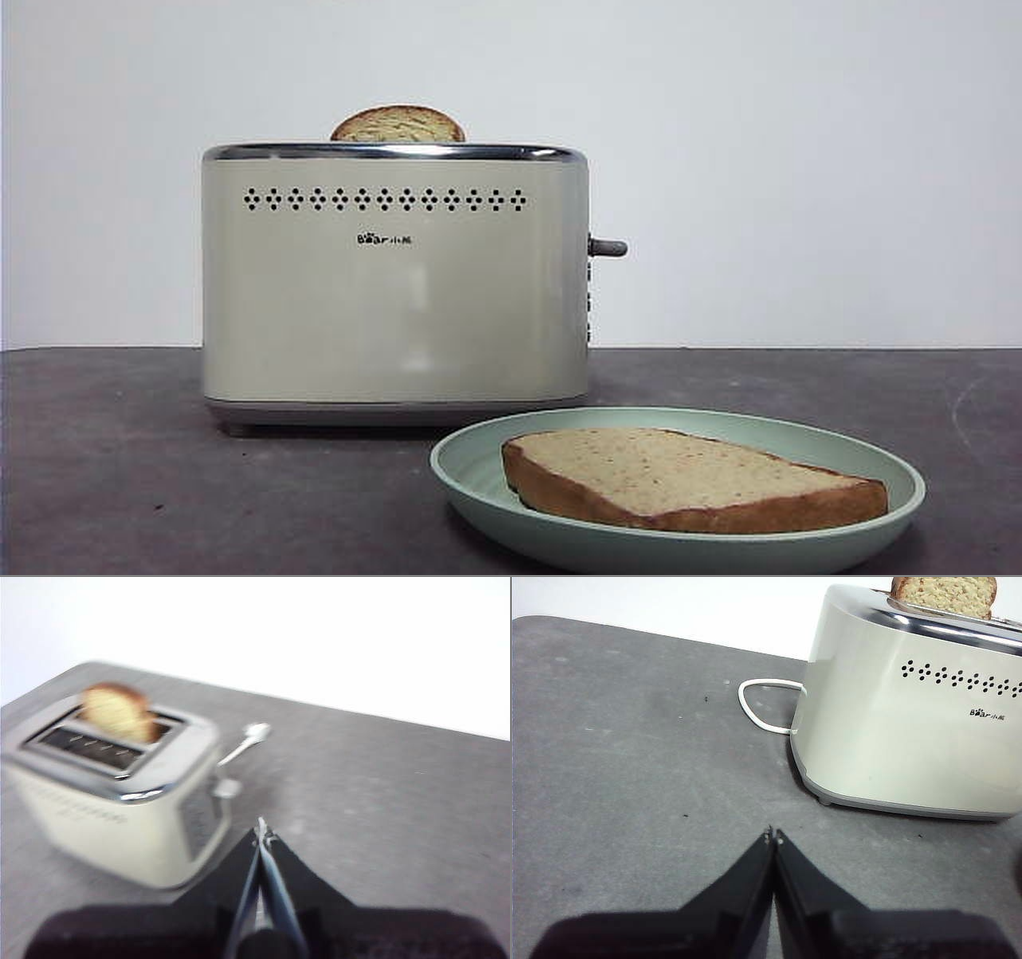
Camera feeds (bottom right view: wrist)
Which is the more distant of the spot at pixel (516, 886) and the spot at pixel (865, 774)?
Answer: It would be the spot at pixel (865, 774).
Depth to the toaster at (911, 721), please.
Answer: 29.4 centimetres.
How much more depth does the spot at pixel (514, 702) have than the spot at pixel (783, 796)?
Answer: Around 5.4 centimetres, I think.
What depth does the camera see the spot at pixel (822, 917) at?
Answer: About 6.1 centimetres.
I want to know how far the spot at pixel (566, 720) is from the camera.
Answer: The camera is 40.2 centimetres from the spot at pixel (566, 720).
